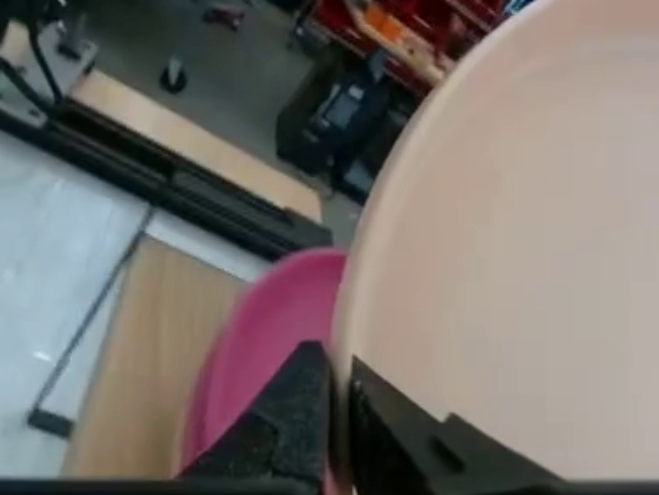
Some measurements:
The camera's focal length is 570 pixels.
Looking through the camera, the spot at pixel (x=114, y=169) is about 46 cm away.
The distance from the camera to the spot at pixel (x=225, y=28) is 355 cm.
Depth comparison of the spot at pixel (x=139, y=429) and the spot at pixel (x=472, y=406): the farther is the spot at pixel (x=139, y=429).
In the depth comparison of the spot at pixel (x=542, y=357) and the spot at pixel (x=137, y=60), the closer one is the spot at pixel (x=542, y=357).
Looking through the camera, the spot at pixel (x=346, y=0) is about 283 cm away.
